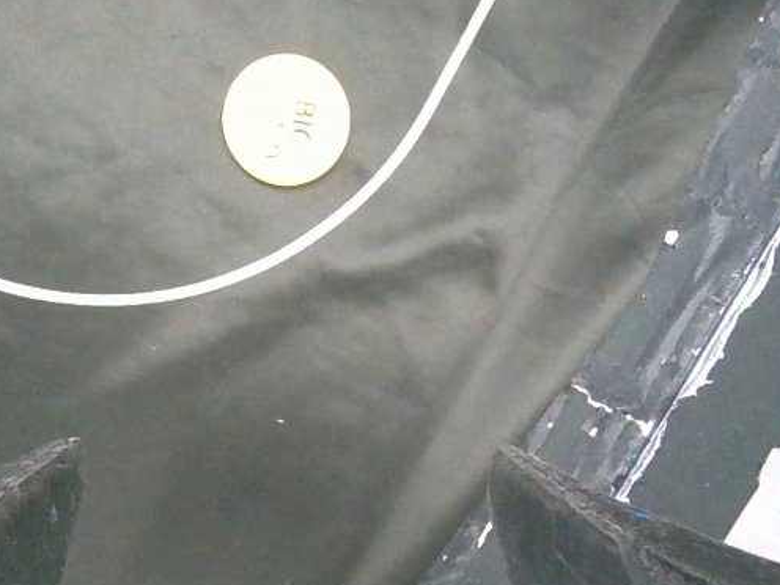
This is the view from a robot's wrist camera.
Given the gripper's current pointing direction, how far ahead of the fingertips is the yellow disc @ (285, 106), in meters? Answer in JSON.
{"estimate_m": 0.174}
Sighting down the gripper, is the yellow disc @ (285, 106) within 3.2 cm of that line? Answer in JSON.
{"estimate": true}
